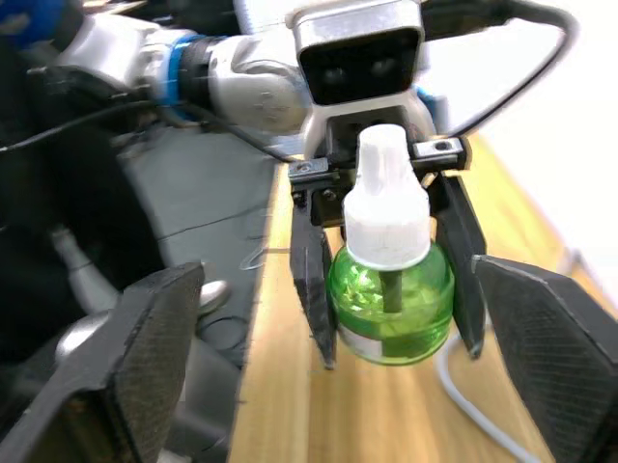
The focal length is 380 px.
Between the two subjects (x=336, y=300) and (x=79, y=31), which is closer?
(x=336, y=300)

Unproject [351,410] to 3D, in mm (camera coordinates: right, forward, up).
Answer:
(32, 279, -132)

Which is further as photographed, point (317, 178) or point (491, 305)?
point (317, 178)

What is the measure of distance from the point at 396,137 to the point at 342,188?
6.5 centimetres

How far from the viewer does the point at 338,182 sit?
169 millimetres

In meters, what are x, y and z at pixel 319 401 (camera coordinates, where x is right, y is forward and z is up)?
(0.008, 0.289, -0.130)

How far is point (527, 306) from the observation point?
0.077 metres

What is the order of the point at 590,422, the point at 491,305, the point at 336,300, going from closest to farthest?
the point at 590,422
the point at 491,305
the point at 336,300

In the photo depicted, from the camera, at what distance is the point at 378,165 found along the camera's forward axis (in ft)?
0.352

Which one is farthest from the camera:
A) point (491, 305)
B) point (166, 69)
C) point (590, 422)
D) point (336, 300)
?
point (166, 69)

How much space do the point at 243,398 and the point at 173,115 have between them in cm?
22.6

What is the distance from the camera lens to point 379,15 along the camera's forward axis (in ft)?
0.436

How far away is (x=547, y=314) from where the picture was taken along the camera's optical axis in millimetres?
71

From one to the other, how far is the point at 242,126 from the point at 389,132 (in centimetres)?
19.2

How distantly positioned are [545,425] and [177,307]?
7.9cm

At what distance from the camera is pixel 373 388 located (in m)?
0.289

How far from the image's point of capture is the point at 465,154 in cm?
15.7

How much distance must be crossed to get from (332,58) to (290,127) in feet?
0.419

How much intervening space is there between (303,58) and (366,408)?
243 millimetres

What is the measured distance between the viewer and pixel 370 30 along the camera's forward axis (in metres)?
0.133

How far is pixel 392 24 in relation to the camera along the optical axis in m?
0.131

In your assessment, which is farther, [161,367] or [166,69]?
[166,69]

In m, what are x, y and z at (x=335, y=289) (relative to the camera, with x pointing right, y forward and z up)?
(0.009, 0.134, -0.020)
